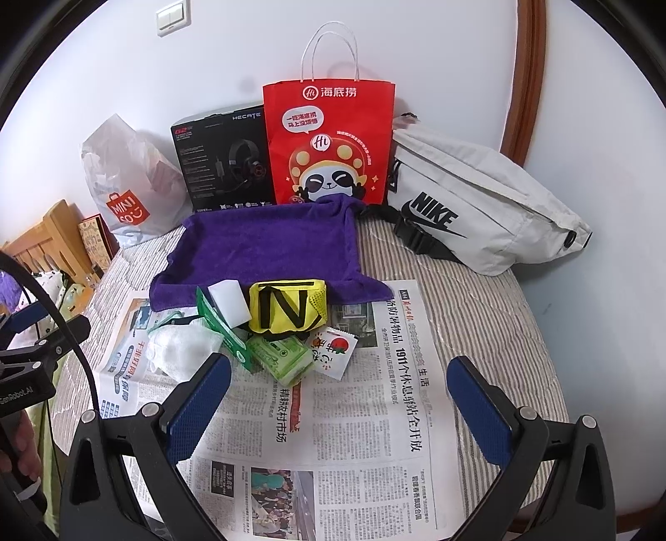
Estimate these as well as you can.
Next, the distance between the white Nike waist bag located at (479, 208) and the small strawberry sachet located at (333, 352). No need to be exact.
approx. 31 cm

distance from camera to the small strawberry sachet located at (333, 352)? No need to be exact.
approx. 32 cm

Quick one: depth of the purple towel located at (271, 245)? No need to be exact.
approx. 46 cm

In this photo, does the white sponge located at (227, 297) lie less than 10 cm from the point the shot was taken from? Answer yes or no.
no

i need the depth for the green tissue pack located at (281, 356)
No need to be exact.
approx. 29 cm

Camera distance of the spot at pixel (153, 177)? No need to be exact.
approx. 40 cm

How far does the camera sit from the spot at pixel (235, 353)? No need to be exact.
approx. 30 cm

